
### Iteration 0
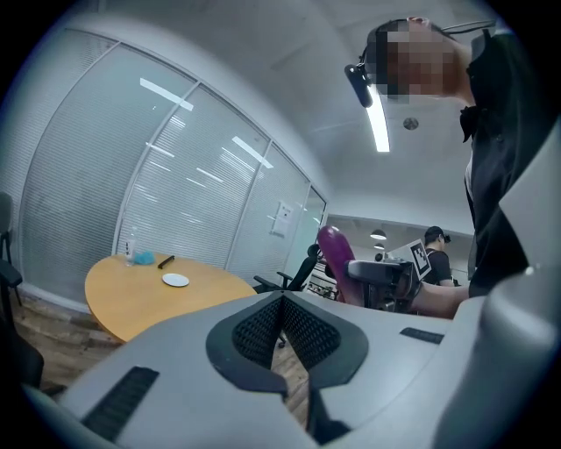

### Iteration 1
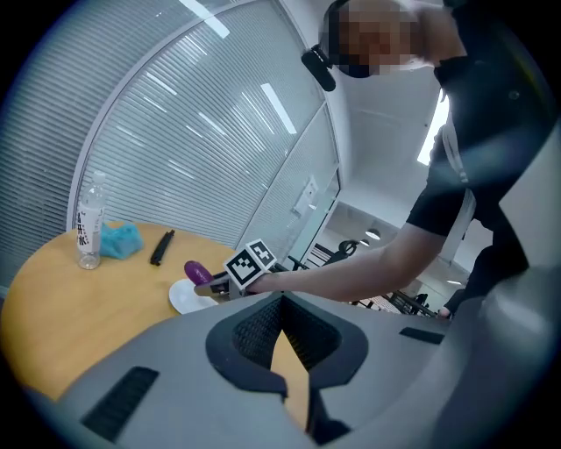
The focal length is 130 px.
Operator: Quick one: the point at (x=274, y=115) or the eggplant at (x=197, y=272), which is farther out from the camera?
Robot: the point at (x=274, y=115)
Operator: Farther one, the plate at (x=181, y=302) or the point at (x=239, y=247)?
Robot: the point at (x=239, y=247)
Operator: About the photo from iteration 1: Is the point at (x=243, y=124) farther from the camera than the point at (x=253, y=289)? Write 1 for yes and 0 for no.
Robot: 1
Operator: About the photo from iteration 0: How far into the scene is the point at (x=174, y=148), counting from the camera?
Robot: ~0.89 m
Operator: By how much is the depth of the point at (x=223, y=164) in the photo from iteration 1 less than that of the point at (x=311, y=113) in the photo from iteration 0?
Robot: 1.12 m
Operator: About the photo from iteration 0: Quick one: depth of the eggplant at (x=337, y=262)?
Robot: ~0.19 m
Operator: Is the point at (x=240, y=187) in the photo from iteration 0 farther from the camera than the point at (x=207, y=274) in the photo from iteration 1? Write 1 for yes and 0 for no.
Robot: 1
